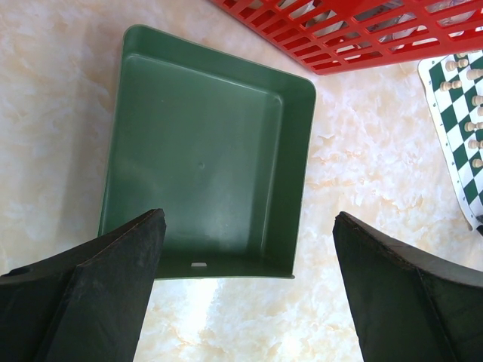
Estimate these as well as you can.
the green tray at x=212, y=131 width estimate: 18.8cm
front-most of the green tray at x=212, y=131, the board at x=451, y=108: The green tray
